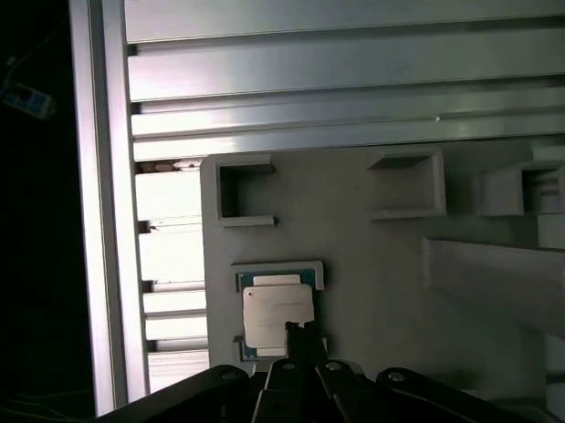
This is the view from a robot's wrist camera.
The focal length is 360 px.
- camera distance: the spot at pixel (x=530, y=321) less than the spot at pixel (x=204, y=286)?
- Yes.
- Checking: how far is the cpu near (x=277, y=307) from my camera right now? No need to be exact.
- 22 cm.
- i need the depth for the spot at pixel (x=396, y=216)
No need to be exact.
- 19 cm.
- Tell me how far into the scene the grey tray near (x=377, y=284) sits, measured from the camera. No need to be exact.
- 23 cm.
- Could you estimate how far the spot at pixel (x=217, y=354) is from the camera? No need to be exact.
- 23 cm.
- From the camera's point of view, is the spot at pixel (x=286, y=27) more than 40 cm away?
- No.
